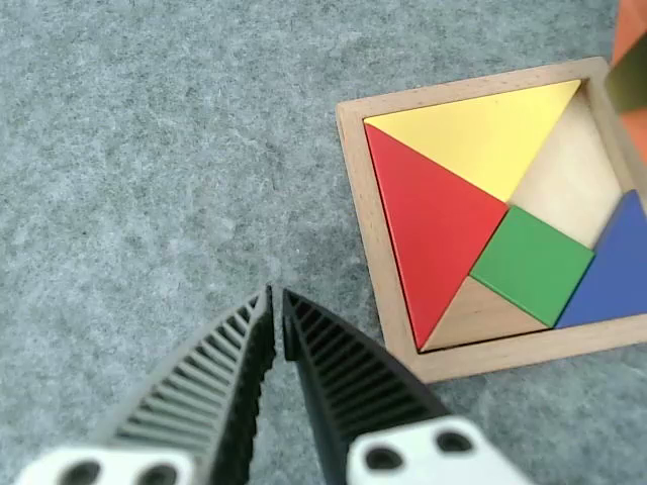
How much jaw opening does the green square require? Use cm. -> 3.4
